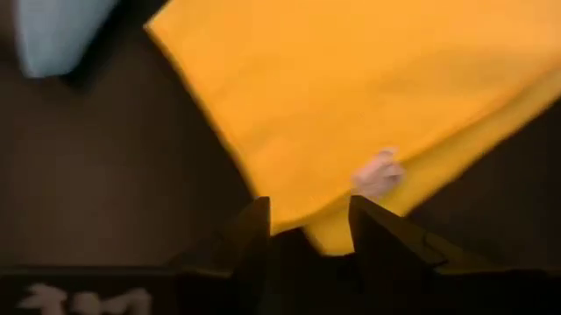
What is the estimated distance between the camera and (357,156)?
14.0 cm

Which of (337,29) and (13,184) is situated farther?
(13,184)

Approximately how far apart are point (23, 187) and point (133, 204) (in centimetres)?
11.1

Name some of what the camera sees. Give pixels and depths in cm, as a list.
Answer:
- white tag (379, 175): 13.2 cm

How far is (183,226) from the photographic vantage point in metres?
0.17

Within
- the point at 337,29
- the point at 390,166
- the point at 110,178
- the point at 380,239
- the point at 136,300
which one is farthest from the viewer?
the point at 110,178

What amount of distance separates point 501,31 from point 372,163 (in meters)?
0.09

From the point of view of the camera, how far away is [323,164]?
144mm

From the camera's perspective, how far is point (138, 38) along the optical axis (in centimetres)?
21.1

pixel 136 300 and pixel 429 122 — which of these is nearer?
pixel 136 300

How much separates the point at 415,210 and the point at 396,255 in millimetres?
70

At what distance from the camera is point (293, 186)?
146 millimetres

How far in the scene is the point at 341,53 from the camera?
151mm

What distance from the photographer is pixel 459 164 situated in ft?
0.42

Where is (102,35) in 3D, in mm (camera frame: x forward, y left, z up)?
(225, 143, 99)

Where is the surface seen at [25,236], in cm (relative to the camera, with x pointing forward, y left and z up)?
(20.8, 19.0, -5.8)

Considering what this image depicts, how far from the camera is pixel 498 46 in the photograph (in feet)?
0.42

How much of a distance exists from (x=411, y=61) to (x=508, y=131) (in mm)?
54
